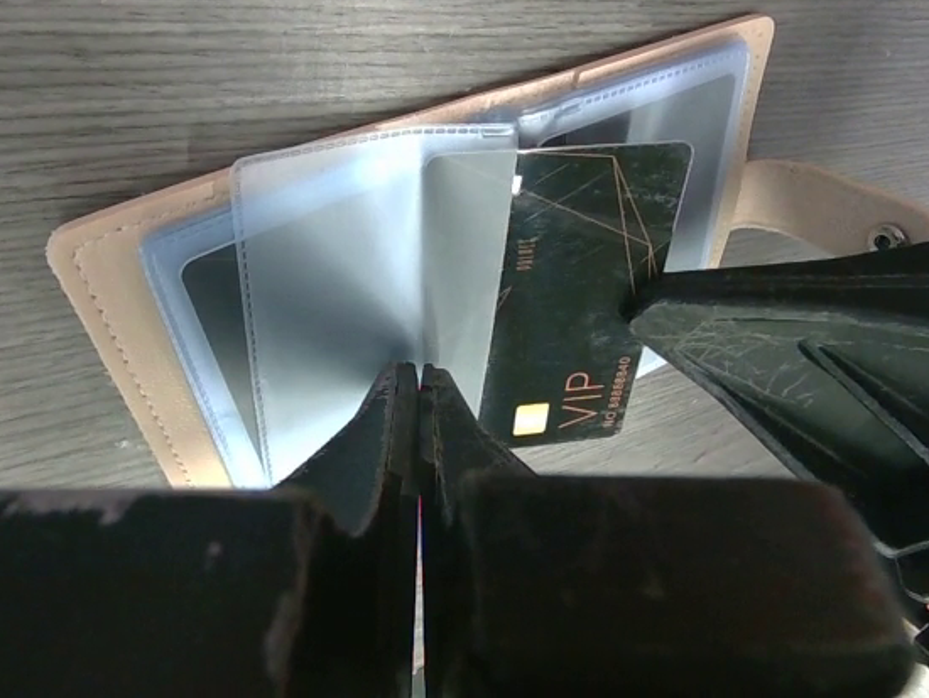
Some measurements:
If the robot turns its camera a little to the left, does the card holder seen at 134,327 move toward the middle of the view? yes
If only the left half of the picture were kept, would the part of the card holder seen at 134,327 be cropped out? no
